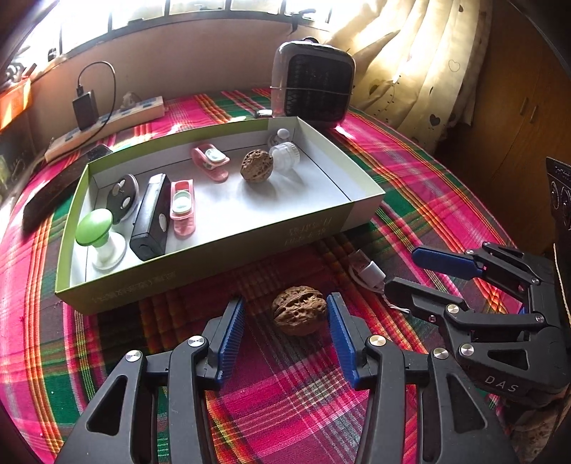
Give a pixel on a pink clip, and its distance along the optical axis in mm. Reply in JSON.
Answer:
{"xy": [182, 209], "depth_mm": 135}

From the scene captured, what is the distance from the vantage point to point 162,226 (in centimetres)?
13.2

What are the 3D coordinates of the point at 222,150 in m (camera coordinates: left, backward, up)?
(0.070, -0.218, 0.099)

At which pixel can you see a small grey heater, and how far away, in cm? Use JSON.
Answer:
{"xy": [314, 79], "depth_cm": 23.0}

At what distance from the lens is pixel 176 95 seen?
0.384 meters

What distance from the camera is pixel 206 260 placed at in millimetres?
116

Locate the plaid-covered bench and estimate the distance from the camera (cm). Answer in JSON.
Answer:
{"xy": [410, 171], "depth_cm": 27.3}

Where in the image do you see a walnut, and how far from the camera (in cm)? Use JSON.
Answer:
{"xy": [256, 166], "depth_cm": 17.6}

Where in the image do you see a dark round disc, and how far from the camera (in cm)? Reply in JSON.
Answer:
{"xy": [123, 192], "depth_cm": 14.1}

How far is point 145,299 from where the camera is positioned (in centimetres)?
11.5

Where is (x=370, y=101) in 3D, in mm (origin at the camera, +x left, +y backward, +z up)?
(-236, -498, 396)

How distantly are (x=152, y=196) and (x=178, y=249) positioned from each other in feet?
0.140

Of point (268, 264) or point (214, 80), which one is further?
point (214, 80)

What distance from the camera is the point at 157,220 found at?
0.413ft

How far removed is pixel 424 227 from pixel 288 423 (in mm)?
214

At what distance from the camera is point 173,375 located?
0.184ft

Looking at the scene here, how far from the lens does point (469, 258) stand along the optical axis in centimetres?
11.6

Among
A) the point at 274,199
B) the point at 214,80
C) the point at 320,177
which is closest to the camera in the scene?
the point at 274,199

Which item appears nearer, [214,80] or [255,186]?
[255,186]

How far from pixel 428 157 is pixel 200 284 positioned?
42.9 cm

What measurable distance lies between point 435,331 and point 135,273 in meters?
0.201

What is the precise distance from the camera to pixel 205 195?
0.177 meters

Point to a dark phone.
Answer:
(53,192)
